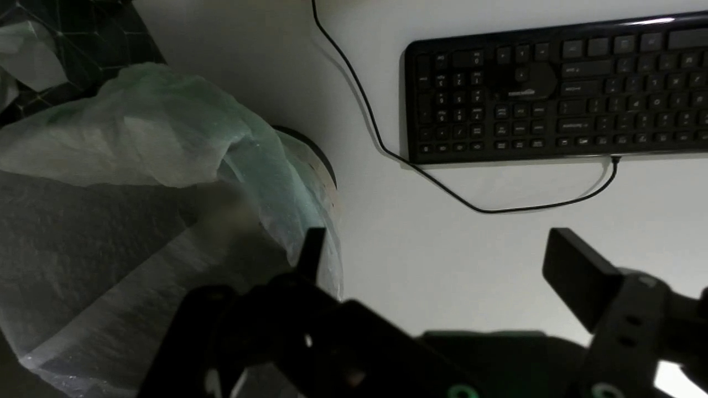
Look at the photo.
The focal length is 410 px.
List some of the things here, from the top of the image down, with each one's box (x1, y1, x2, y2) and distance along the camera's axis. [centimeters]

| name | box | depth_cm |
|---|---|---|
| black keyboard | [405, 12, 708, 164] | 41.1 |
| trash bin with bag | [0, 64, 342, 398] | 40.8 |

